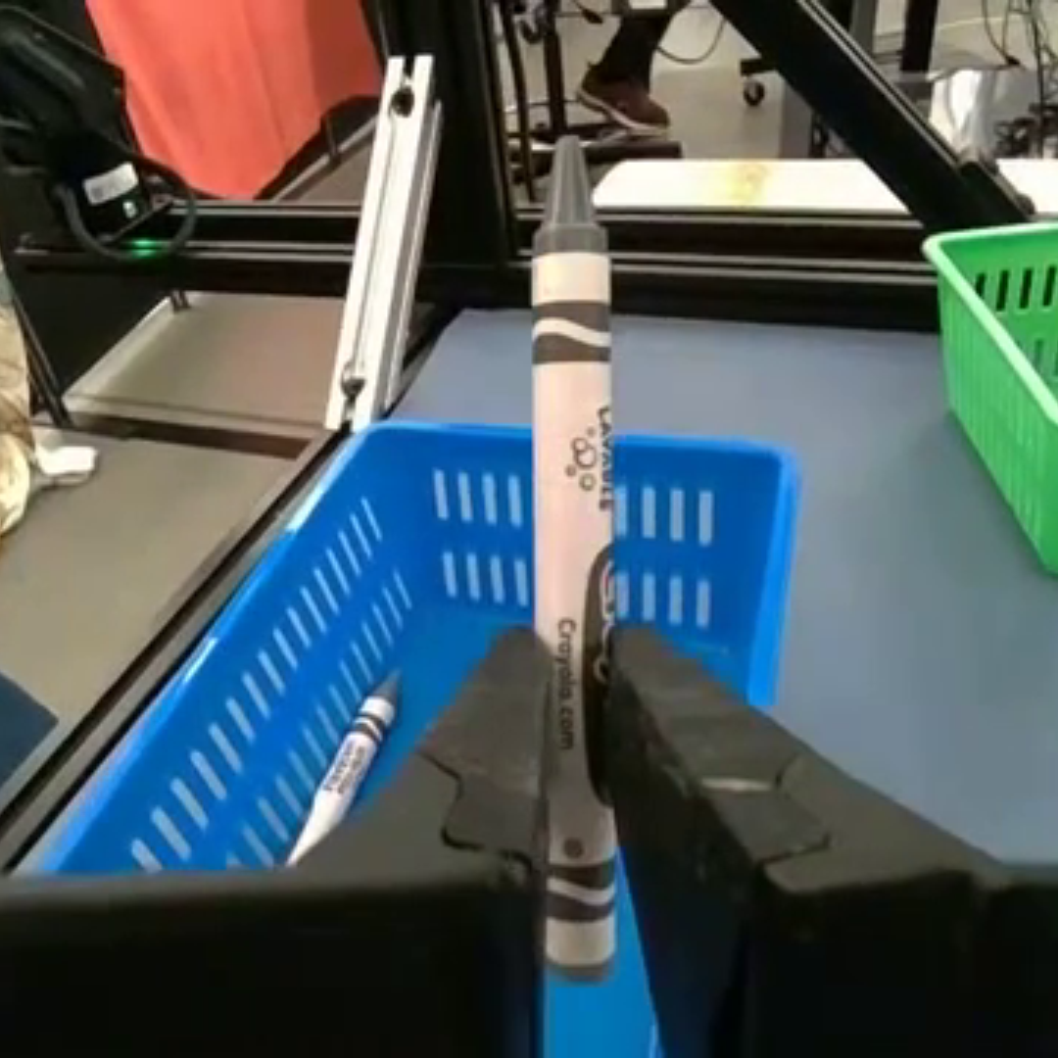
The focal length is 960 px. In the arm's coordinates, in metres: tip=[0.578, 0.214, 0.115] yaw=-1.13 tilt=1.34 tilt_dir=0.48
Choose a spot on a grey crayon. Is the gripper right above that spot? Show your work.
Grey crayon: pixel (568, 504)
Where the gripper would land: (580, 687)
Gap right in the picture ≈ 0.000 m
Gap up in the picture ≈ 0.005 m
Picture right, in the arm's axes = (cos(yaw), sin(yaw)) = (cos(-1.13), sin(-1.13)) = (0.427, -0.904)
Picture up, in the arm's axes = (-sin(yaw), cos(yaw)) = (0.904, 0.427)
Move = gap right · picture right + gap up · picture up = 0.000 · (0.427, -0.904) + 0.005 · (0.904, 0.427) = (0.005, 0.002) m
Goal = tip + move = (0.578, 0.214) + (0.005, 0.002) = (0.583, 0.216) m
Distance to move = √(0.005² + 0.002²) = 0.005 m
Lined up (within 0.02 m)? 0.005 < 0.02, so yes
